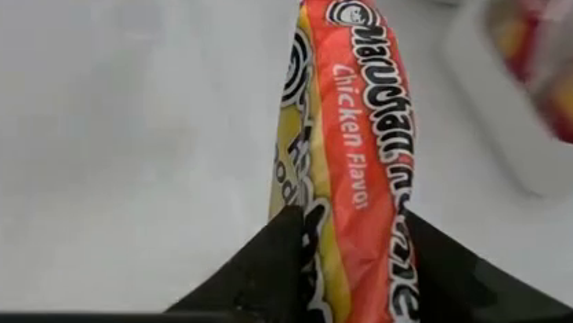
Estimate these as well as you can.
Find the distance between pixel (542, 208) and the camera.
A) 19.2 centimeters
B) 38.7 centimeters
B
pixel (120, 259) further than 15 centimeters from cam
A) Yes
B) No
A
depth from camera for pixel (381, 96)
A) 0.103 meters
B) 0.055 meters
A
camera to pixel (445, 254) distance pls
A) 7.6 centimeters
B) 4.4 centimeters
A
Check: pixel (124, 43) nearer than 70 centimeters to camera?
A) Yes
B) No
A
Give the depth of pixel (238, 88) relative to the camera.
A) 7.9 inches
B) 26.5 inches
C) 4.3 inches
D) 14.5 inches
D
